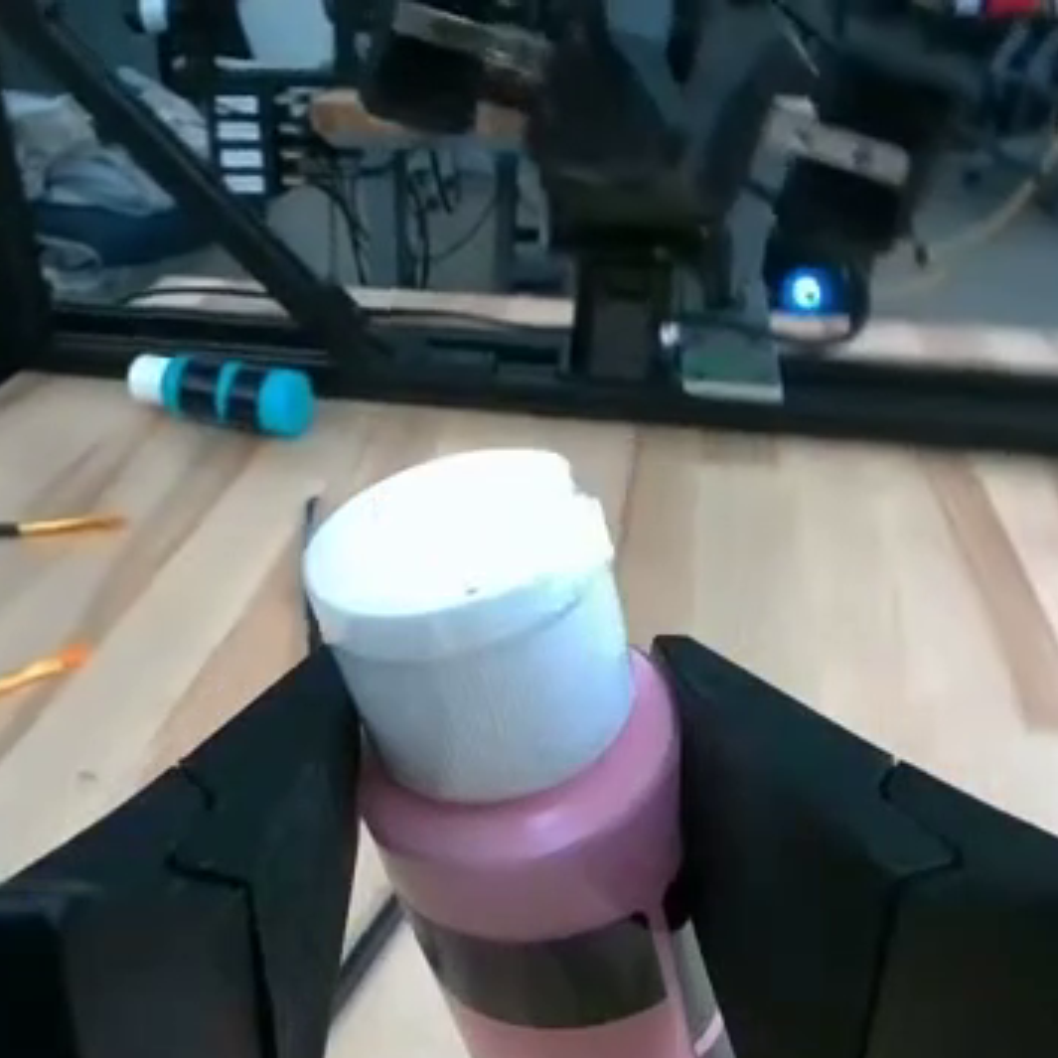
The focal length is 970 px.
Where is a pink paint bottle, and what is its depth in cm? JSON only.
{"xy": [460, 582], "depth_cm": 7.7}
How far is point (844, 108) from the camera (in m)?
0.298
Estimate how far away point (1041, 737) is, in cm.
31.7
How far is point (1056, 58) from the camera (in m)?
3.781
